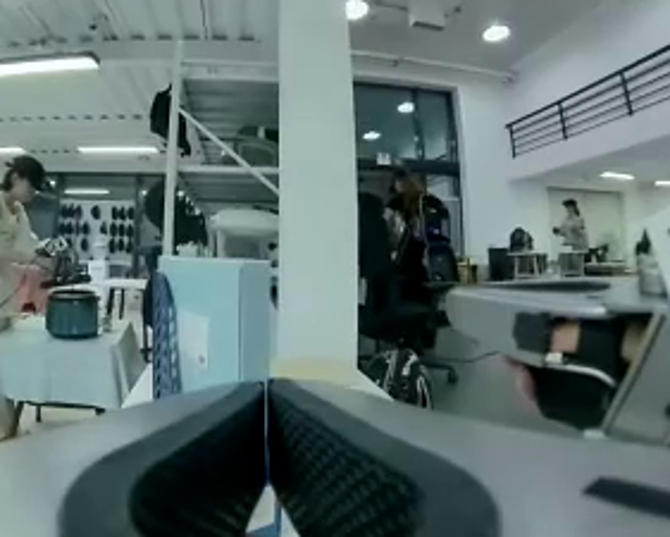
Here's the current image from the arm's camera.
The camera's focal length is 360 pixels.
<question>For this image, is the camera closer to the spot at (1, 36) or not, when compared with the spot at (129, 192)?
A: No
B: Yes</question>
<answer>B</answer>
<question>How far is the spot at (463, 106) from where the picture was taken?
A: 2546 centimeters
B: 1666 centimeters
C: 713 centimeters
D: 1090 centimeters</question>
<answer>C</answer>
<question>When you look at this photo, can you tell me which of the two, the spot at (537, 1) or the spot at (423, 306), is positioned farther away from the camera that took it?
A: the spot at (423, 306)
B: the spot at (537, 1)</question>
<answer>B</answer>
<question>dist the spot at (463, 106) to the spot at (423, 306)?
A: 325 centimeters
B: 654 centimeters
C: 1315 centimeters</question>
<answer>B</answer>
<question>camera to the spot at (411, 373) distance pls
A: 16 centimeters
B: 136 centimeters
C: 33 centimeters
D: 67 centimeters</question>
<answer>B</answer>
<question>Can you tell if the spot at (451, 399) is more than 400 centimeters away from the camera?
A: Yes
B: No</question>
<answer>B</answer>
